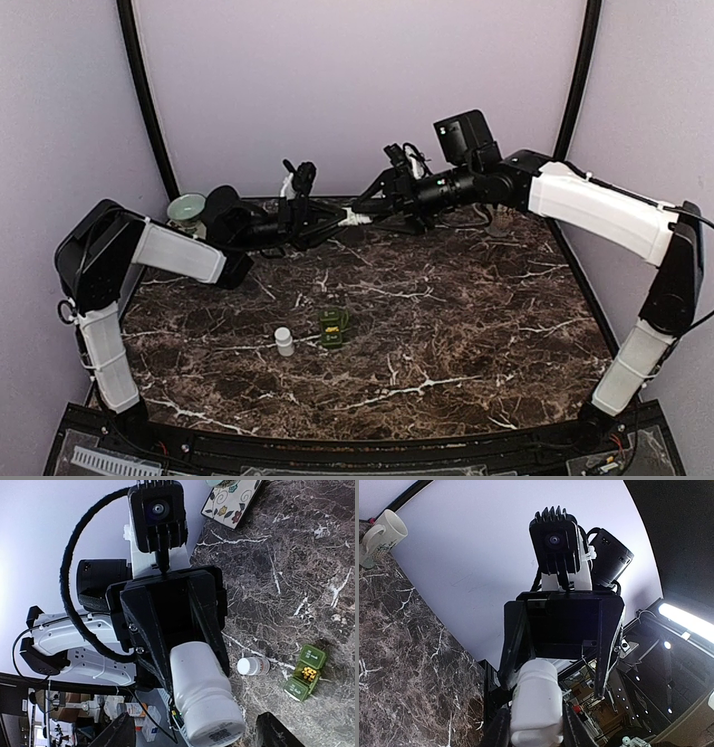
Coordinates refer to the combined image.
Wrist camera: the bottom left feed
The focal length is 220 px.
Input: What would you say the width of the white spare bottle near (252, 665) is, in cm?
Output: Around 3.3 centimetres
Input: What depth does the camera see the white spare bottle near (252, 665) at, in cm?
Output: Around 34.5 centimetres
